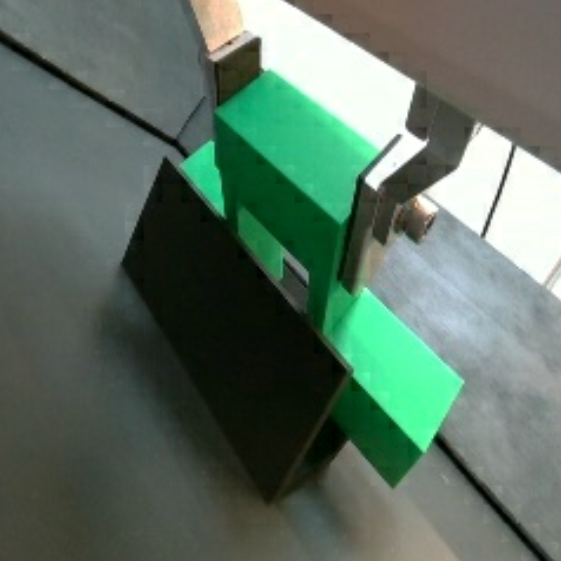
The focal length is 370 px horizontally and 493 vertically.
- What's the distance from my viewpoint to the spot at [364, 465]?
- 0.205 metres.
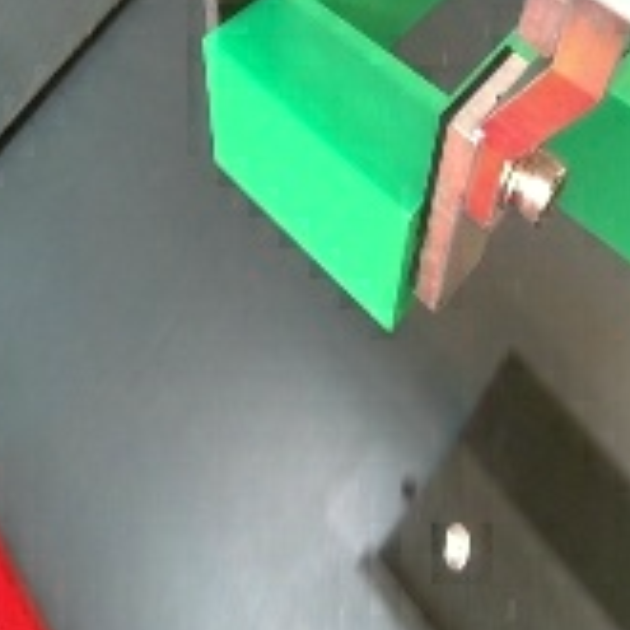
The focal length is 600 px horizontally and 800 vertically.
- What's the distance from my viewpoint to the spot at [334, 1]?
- 0.165 metres.
